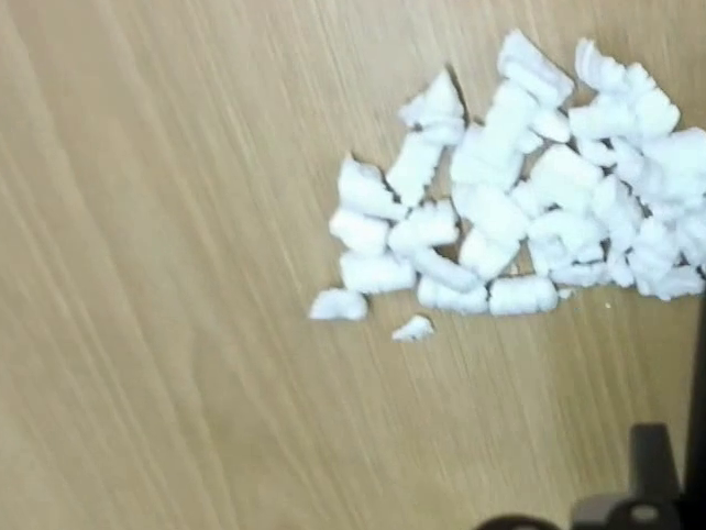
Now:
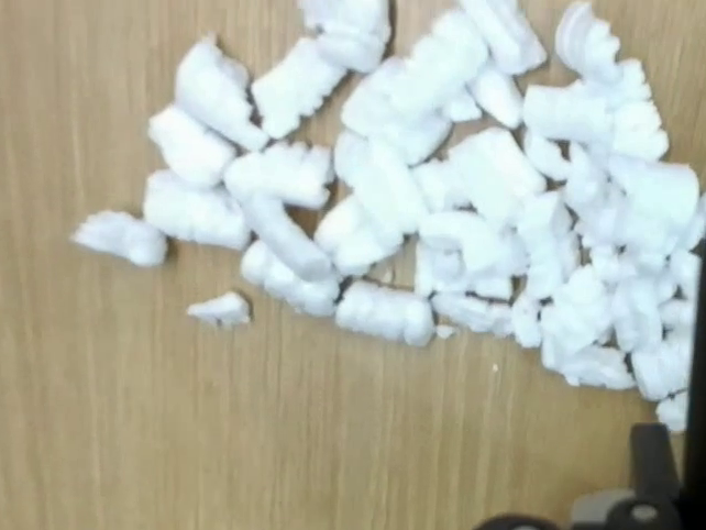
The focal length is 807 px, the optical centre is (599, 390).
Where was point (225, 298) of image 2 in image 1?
[413, 321]
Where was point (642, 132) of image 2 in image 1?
[658, 112]
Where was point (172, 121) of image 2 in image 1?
[343, 219]
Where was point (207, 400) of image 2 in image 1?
[422, 392]
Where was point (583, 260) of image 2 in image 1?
[645, 213]
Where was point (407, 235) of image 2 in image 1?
[520, 241]
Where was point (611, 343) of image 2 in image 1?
[684, 263]
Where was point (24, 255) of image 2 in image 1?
[278, 337]
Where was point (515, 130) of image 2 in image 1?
[569, 142]
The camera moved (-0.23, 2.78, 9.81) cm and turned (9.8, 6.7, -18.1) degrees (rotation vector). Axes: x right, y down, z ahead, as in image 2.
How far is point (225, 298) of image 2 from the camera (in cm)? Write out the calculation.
Same point in image 1: (413, 321)
Lens distortion: small
With the camera's turn undone = (413, 321) rotated by (-9.8, -6.7, 18.1) degrees = (323, 386)
Parallax in x = 323 - 225 = 98 px
Pixels from centre = 323 - 599 = -276 px
Depth = (focal length * move right - pixels from centre * move ahead) / parallax = (807 * (-0.23) - (-276) * 9.81) / 98 = (-185.61 - (-2707.56)) / 98 = 2521.95 / 98 = 25.7 cm
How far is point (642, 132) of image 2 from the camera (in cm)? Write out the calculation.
Same point in image 1: (658, 112)
Lens distortion: small
With the camera's turn undone = (658, 112) rotated by (-9.8, -6.7, 18.1) degrees = (623, 274)
Parallax in y = 274 - 132 = 142 px
Pixels from centre = 274 - 390 = -116 px
Depth = (focal length * move down - pixels from centre * move ahead) / parallax = (807 * 2.78 - (-116) * 9.81) / 142 = (2243.46 - (-1137.96)) / 142 = 3381.42 / 142 = 23.8 cm
